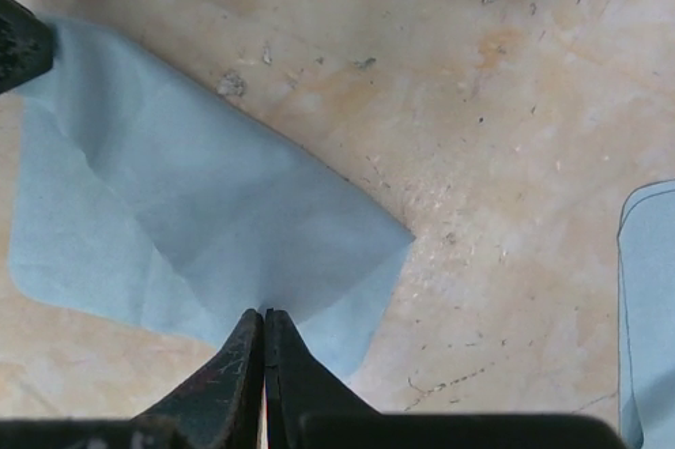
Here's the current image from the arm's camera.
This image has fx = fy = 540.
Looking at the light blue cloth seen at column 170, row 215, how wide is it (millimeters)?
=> approximately 83 mm
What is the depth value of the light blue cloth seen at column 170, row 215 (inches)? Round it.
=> approximately 7 in
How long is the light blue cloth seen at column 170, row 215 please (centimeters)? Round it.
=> approximately 14 cm
